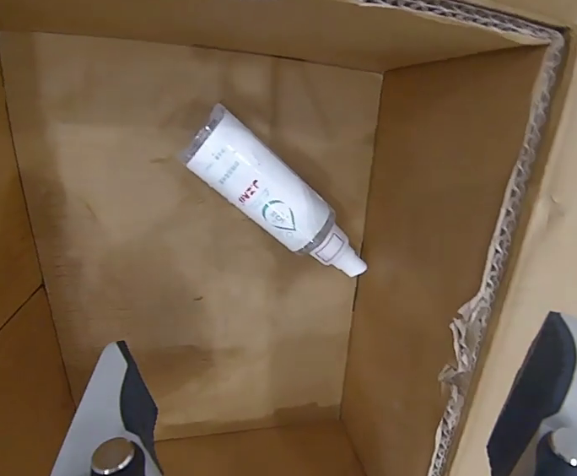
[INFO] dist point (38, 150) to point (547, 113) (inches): 10.7
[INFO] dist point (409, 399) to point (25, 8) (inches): 10.4
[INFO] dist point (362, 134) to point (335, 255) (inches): 3.4
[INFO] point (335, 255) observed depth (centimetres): 27.8
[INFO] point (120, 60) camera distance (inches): 10.3
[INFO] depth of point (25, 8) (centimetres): 19.3
